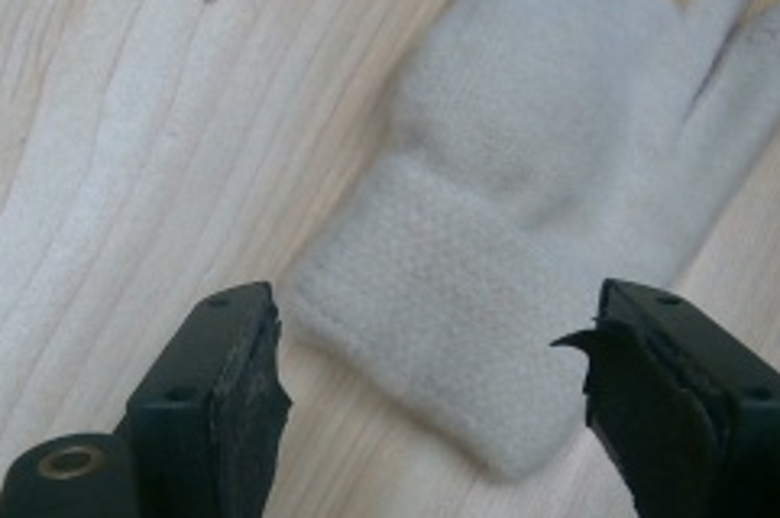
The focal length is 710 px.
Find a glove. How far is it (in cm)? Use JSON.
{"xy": [551, 179], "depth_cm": 16.9}
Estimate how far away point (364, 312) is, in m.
0.161
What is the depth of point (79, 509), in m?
0.067
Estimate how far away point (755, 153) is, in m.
0.198
